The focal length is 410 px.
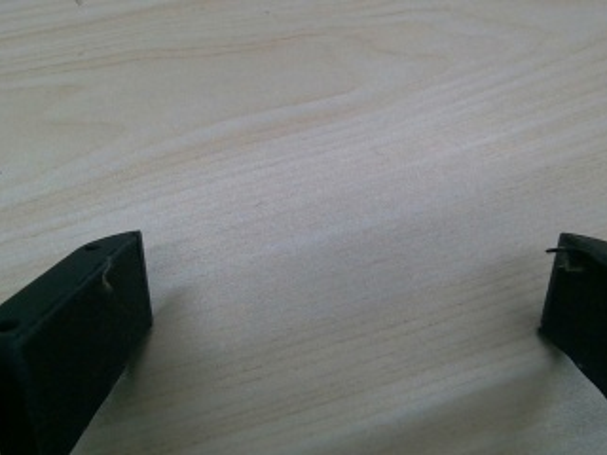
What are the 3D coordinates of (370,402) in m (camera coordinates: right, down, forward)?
(0.016, 0.043, 0.099)

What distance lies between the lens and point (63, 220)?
0.119m

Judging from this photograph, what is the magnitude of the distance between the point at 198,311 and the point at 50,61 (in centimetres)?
10.8

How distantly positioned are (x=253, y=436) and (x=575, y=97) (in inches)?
5.71

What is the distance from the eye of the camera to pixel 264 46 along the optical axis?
148 millimetres

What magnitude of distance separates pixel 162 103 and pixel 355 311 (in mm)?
92

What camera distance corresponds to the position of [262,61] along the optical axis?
0.145 metres

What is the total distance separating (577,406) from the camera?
9.8 cm

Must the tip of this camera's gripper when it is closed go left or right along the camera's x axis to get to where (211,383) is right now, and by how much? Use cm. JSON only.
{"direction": "left", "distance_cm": 3.4}

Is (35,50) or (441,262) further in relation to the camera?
(35,50)

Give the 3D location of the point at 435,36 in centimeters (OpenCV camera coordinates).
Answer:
(4.8, -7.0, 14.9)

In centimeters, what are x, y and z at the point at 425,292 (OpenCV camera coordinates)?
(3.3, 1.8, 11.0)

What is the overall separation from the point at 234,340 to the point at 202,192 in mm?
45

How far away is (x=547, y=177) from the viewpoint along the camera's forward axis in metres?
0.124

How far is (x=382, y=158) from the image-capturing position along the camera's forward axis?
0.128m

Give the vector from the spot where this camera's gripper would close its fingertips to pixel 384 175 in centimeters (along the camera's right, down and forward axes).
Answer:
(1.3, -2.3, 1.2)

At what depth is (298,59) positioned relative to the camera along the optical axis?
14.5 centimetres

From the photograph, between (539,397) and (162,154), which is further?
(162,154)

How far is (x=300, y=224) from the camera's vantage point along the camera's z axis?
0.390 feet

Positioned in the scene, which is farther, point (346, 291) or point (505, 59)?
point (505, 59)

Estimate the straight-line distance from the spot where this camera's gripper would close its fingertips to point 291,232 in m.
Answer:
0.017

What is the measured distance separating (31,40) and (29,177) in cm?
6.0

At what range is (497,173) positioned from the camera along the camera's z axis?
0.125 meters

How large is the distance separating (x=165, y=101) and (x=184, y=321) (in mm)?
74

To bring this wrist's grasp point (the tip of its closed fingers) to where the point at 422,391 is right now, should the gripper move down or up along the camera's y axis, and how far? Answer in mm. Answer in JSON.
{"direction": "down", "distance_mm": 33}
